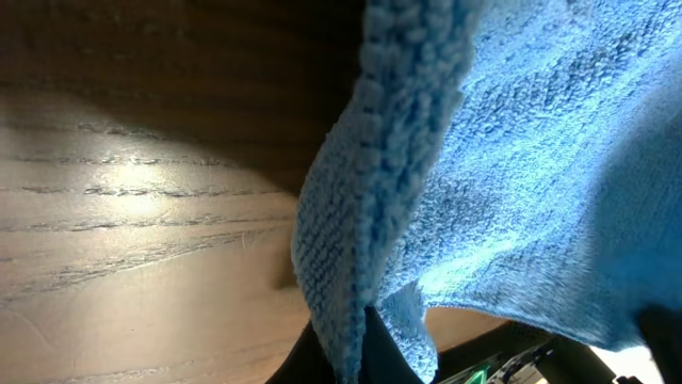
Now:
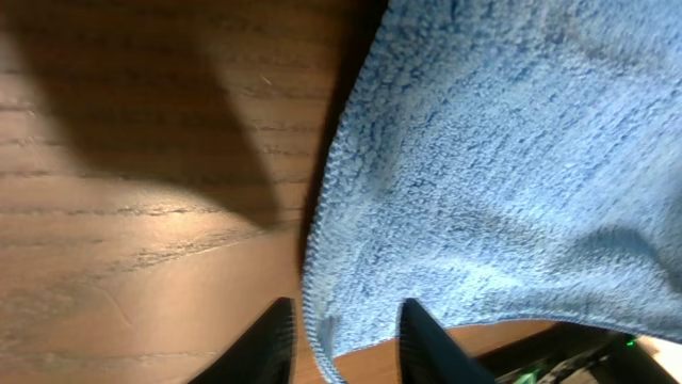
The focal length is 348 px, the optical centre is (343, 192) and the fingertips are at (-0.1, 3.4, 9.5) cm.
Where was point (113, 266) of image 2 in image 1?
[28, 286]
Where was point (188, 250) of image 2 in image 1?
[119, 266]
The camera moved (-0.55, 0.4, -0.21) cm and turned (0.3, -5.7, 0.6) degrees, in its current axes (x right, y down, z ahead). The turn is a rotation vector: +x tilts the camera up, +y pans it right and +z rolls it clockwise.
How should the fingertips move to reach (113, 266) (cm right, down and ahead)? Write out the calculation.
In image 1: (28, 286)
Lens distortion: small
Corrected for the turn = (28, 286) rotated by (-0.3, 5.7, -0.6) degrees = (86, 283)
Shift in x = 86 - 113 = -27 px
Pixels from centre = 86 - 343 = -257 px
Depth = (focal length * move right - pixels from centre * move ahead) / shift = (348 * (-0.55) - (-257) * (-0.21)) / (-27) = (-191.4 - 53.97) / (-27) = -245.37 / (-27) = 9.1 cm
Right of the camera = (x - centre x) * depth / focal length = (113 - 343) * 9.1 / 348 = -6.0 cm
Down from the camera = (y - centre y) * depth / focal length = (266 - 192) * 9.1 / 348 = 1.9 cm
From the fingertips = (right, down, depth) - fingertips = (-6.0, 1.9, 9.1) - (-0.1, 3.4, 9.5) = (-5.9, -1.5, -0.4) cm
Between the fingers? no
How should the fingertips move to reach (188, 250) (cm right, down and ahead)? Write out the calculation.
In image 1: (119, 266)
Lens distortion: small
Corrected for the turn = (119, 266) rotated by (-0.3, 5.7, -0.6) degrees = (166, 266)
Shift in x = 166 - 188 = -22 px
Pixels from centre = 166 - 343 = -177 px
Depth = (focal length * move right - pixels from centre * move ahead) / shift = (348 * (-0.55) - (-177) * (-0.21)) / (-22) = (-191.4 - 37.17) / (-22) = -228.57 / (-22) = 10.4 cm
Right of the camera = (x - centre x) * depth / focal length = (188 - 343) * 10.4 / 348 = -4.6 cm
Down from the camera = (y - centre y) * depth / focal length = (250 - 192) * 10.4 / 348 = 1.7 cm
From the fingertips = (right, down, depth) - fingertips = (-4.6, 1.7, 10.4) - (-0.1, 3.4, 9.5) = (-4.5, -1.7, 0.9) cm
Between the fingers? maybe
